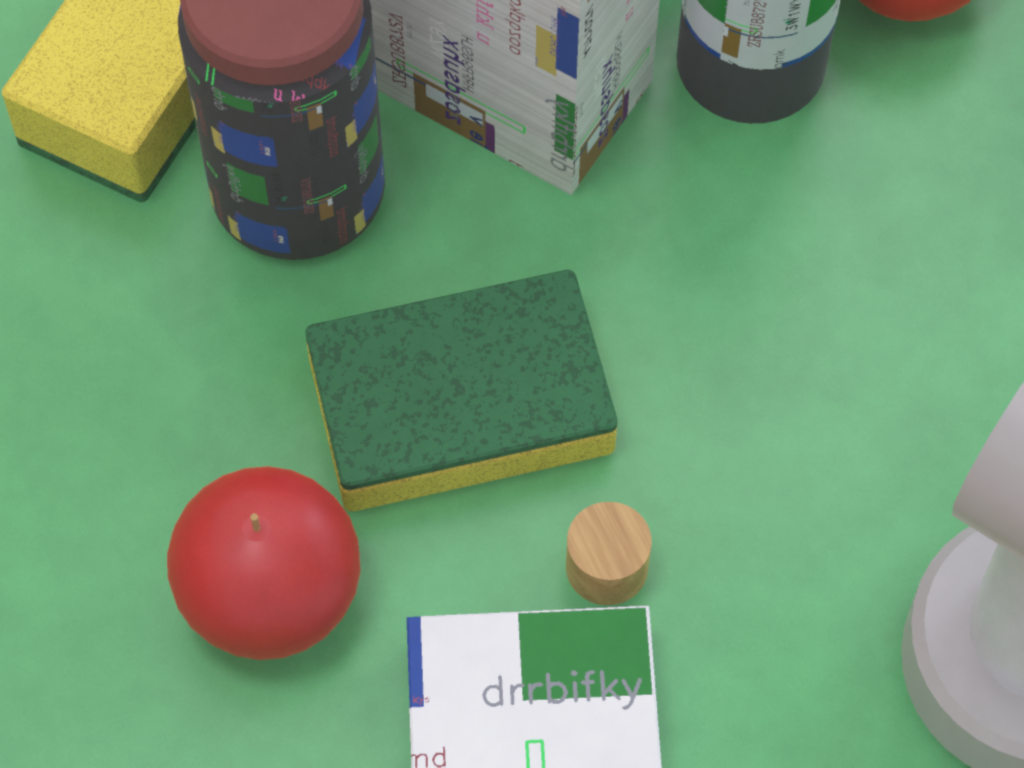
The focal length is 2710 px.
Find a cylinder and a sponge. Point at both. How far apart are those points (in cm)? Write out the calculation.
Cylinder: pixel (608, 553), depth: about 96.4 cm
Sponge: pixel (461, 390), depth: about 99.0 cm
Offset in the image plane: about 7.8 cm
Depth offset = 99.0 - 96.4 = 2.6 cm
Total distance = sqrt(offset in the image plane^2 + depth offset^2) = sqrt(7.8^2 + 2.6^2) = 8.2 cm
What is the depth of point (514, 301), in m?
1.006
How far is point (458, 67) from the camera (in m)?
1.023
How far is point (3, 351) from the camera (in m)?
1.026
